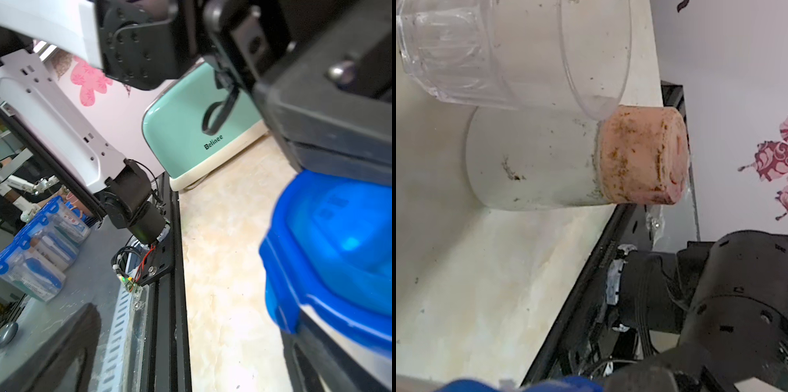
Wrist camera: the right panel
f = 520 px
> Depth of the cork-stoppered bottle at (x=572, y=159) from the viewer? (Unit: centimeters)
Roughly 27.4 centimeters.
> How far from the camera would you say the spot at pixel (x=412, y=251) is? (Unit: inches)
Roughly 10.6 inches.
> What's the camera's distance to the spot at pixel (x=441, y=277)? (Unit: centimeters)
Roughly 29.2 centimeters.
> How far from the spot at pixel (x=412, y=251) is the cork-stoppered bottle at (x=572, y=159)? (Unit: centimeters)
Roughly 8.8 centimeters.
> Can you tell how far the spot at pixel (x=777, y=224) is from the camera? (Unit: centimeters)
Roughly 79.3 centimeters.
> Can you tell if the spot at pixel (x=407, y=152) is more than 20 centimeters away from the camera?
Yes.
